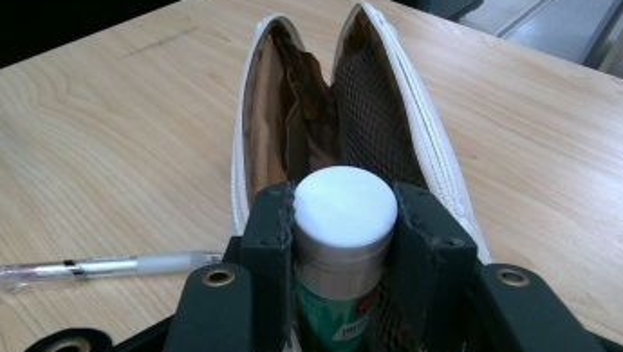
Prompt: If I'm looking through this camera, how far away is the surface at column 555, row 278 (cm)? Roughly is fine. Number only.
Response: 22

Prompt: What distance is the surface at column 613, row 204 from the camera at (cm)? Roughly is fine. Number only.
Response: 26

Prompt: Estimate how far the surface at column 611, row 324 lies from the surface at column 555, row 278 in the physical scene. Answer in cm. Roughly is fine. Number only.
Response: 3

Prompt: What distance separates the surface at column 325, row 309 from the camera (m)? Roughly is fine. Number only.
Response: 0.10

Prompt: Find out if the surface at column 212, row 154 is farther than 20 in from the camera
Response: No

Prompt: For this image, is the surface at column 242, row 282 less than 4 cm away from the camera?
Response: No

